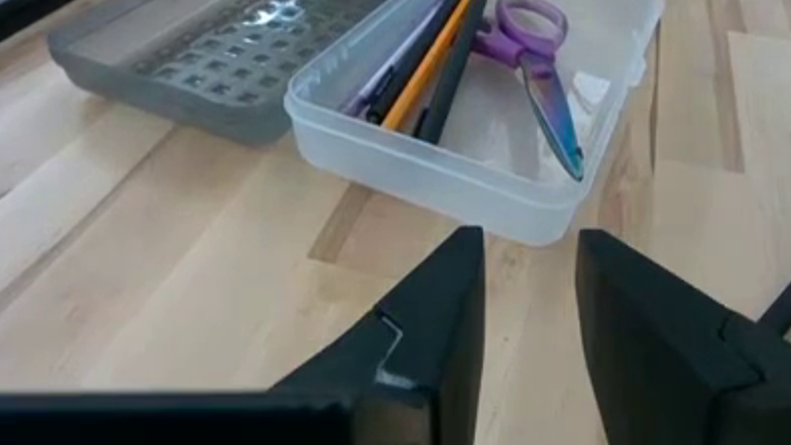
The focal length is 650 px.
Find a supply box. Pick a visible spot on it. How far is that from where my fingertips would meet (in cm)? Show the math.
Where the fingertips would meet: pixel (533, 256), depth ≈ 11.0 cm
Supply box: pixel (425, 166), depth ≈ 25.1 cm
Ahead = object depth - fingertip depth = 25.1 - 11.0 = 14.1 cm
Right of the fingertips ≈ -2.8 cm
Down from the fingertips ≈ -1.0 cm
Total distance = √(ahead² + right² + down²) = √(14.1² + (-2.8)² + (-1.0)²) = 14.4 cm
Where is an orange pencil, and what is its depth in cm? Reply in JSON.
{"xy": [425, 65], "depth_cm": 33.2}
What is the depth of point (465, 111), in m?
0.335
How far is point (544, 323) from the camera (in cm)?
23.9
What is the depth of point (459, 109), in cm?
33.6
